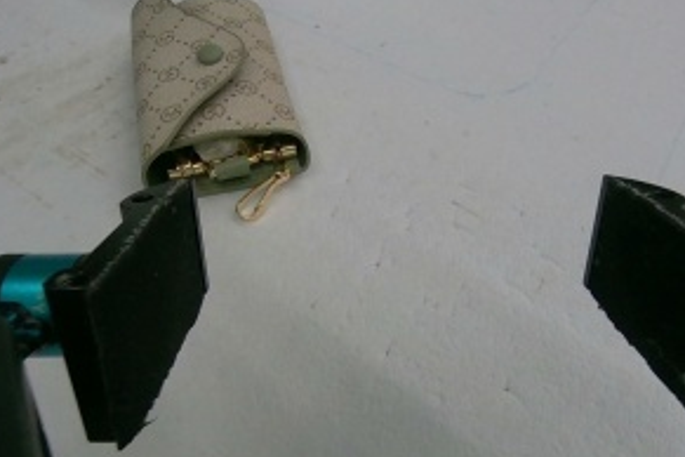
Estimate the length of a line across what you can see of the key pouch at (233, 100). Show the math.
Actual size ≈ 5.7 cm
Opposite edges: (137, 108), (287, 97)
Size in pixels = √((287 - 137)² + (108 - 97)²) = 150 px
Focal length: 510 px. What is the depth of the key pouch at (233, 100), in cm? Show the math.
Distance = focal length × actual size / size in pixels = 510 × 5.7 / 150 = 19.4 cm
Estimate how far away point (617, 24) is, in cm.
29.5
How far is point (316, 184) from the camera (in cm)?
20.2
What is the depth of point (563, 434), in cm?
14.7
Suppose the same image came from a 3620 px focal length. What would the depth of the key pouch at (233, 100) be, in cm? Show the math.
Distance = focal length × actual size / size in pixels = 3620 × 5.7 / 150 = 137.6 cm
